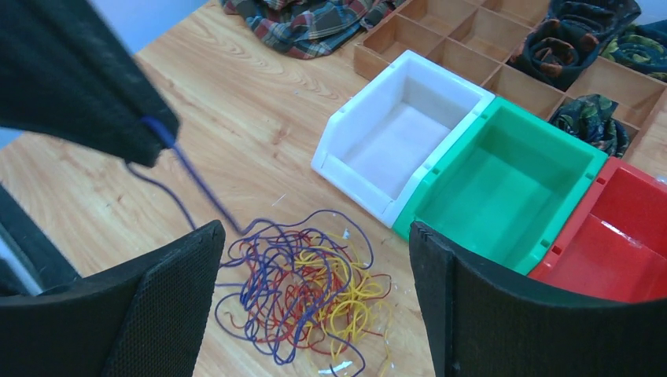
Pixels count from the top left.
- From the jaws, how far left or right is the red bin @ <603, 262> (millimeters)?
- 293 millimetres right.
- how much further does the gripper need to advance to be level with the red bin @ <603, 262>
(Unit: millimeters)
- Approx. 86 millimetres.
